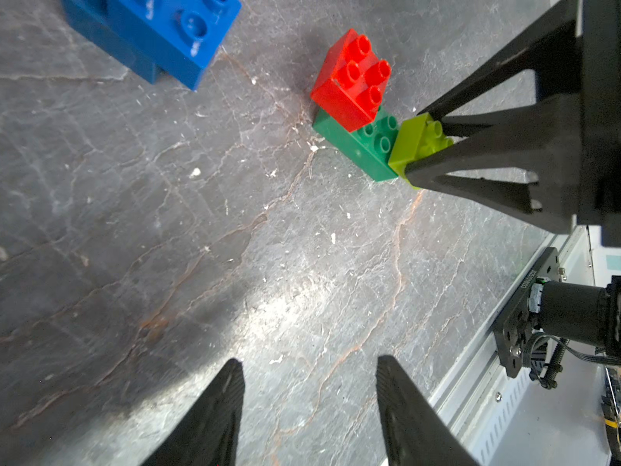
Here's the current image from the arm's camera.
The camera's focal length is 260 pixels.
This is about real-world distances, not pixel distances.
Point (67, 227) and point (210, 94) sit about 0.081 m from each other.
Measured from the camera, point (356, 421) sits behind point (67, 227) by 0.082 m.
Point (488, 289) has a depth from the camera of 0.289 m.
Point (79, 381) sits 0.101 m from the camera.
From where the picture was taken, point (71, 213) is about 0.099 m away.
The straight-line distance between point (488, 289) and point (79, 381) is 0.341 m.
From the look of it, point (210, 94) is 0.127 m from the camera.
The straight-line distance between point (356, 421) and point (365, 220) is 0.129 m.
